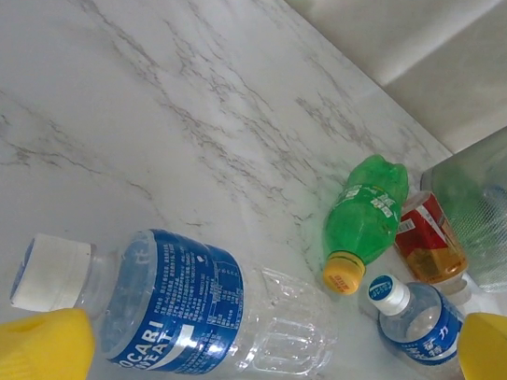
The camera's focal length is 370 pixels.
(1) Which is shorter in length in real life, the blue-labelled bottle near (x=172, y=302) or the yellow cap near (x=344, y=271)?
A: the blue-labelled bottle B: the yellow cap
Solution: B
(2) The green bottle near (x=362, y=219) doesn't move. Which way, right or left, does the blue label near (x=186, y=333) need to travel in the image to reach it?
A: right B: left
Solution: A
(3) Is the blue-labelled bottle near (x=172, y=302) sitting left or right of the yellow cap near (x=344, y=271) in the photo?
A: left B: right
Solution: A
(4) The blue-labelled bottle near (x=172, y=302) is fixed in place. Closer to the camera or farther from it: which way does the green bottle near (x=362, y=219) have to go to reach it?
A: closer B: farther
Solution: A
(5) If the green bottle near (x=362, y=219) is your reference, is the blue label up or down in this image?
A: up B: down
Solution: B
